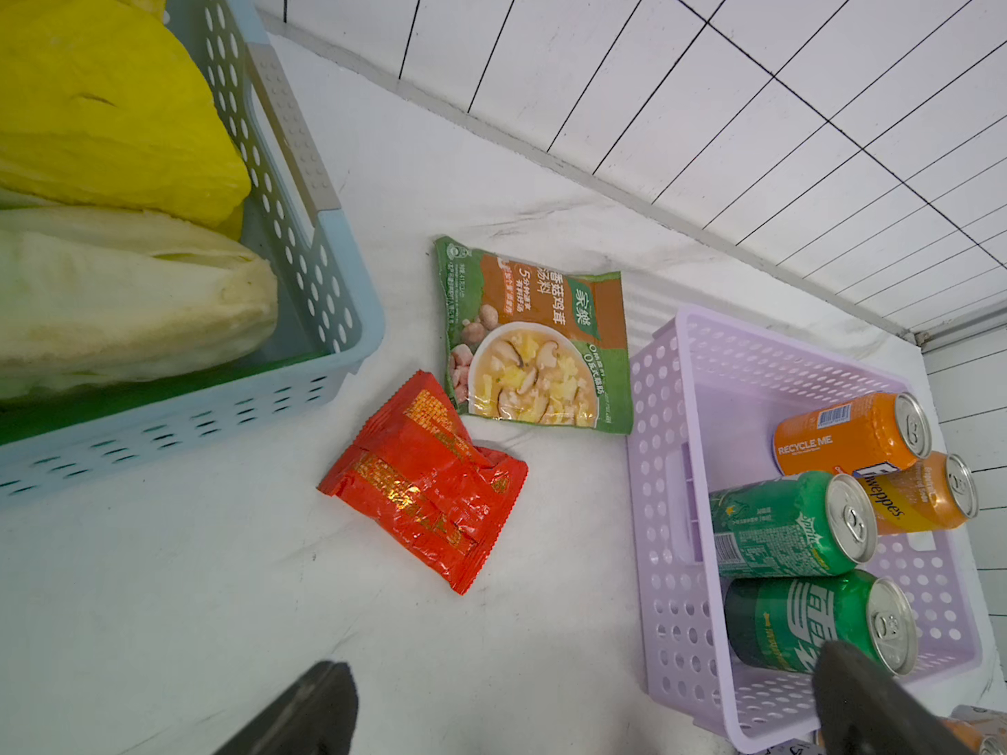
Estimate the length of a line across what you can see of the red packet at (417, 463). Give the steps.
Real size ≈ 9.9 cm
Edges: (364, 424), (502, 527)
Size in the image = √((502 − 364)² + (527 − 424)²) = 172 px
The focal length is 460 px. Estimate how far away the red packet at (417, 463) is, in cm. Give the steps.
Distance = focal length × real size / size in the image = 460 × 9.9 / 172 = 26.5 cm
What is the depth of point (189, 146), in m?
0.175
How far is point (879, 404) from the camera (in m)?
0.377
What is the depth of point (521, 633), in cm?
28.6
